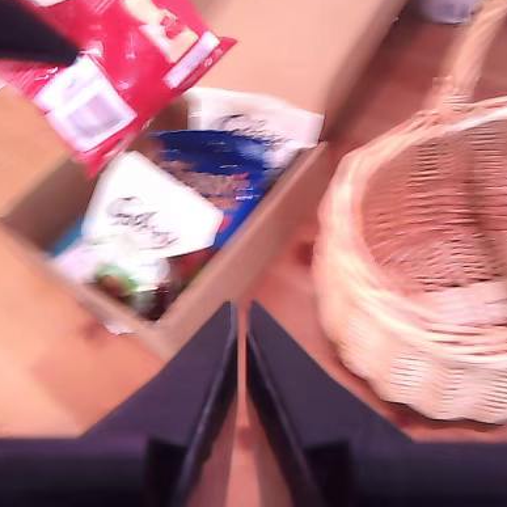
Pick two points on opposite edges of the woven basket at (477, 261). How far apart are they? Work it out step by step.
Physical span ≈ 24.0 cm
Edge pixels: (477, 12), (477, 419)
Apparent span = 419 - 12 = 407 px
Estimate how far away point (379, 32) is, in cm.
50.6
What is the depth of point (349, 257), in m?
0.338
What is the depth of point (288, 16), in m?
0.546
